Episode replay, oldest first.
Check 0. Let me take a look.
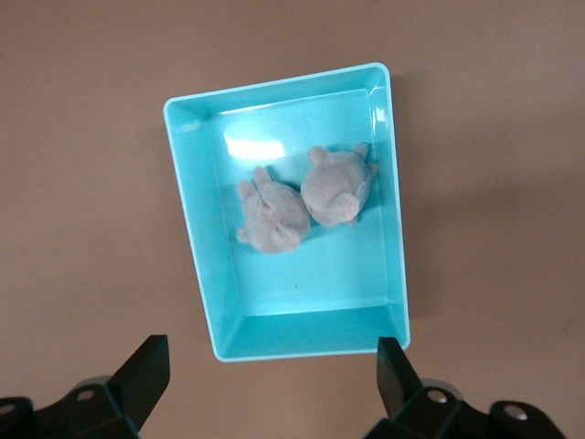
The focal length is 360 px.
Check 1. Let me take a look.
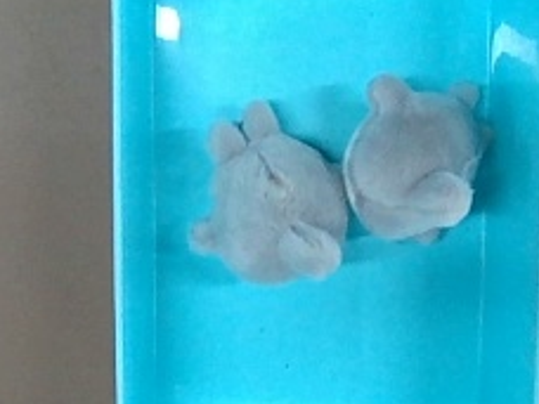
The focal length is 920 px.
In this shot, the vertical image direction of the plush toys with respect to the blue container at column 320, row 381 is up.
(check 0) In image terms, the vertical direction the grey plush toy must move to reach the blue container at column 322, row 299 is down.
